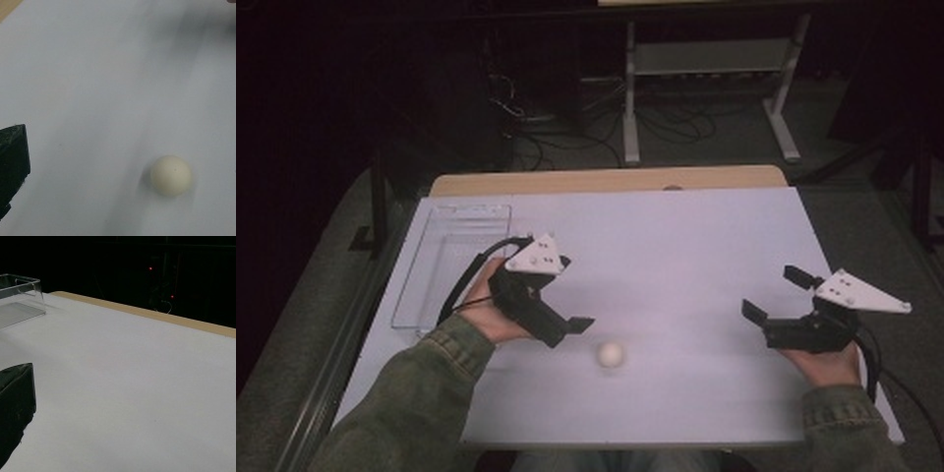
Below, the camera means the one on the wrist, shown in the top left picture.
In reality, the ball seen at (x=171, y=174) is 38 millimetres wide.
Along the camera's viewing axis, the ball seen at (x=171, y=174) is 201 millimetres out.
